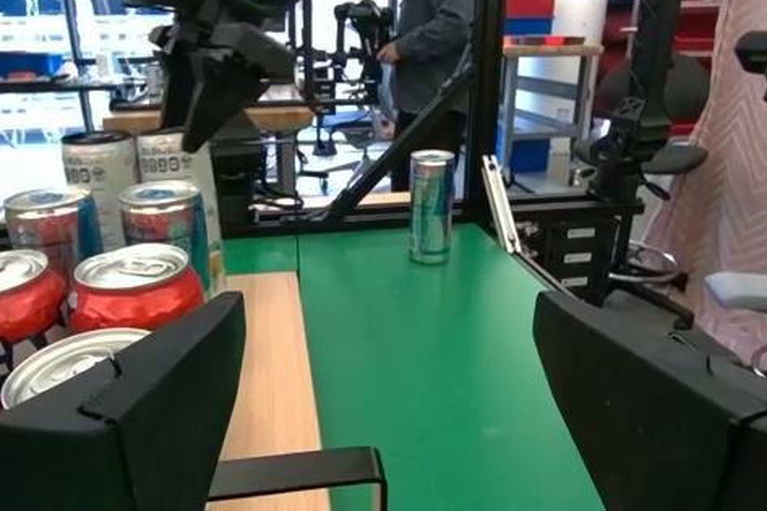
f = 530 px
Query: Can you tell me the distance from the gripper's fingers to the tall white can at (x=101, y=167) in inches?
Result: 14.3
Query: Need the left-right offset of the blue can at (x=162, y=203) wrt the fingertips. (Unit: inches)
Result: 5.0 left
Query: How far is the red can at (x=137, y=283) from my fingertips in inches?
Result: 7.1
Query: Quick check: fingertips to the blue can at (x=162, y=203), along the approach axis, how far in inches?
Result: 8.8
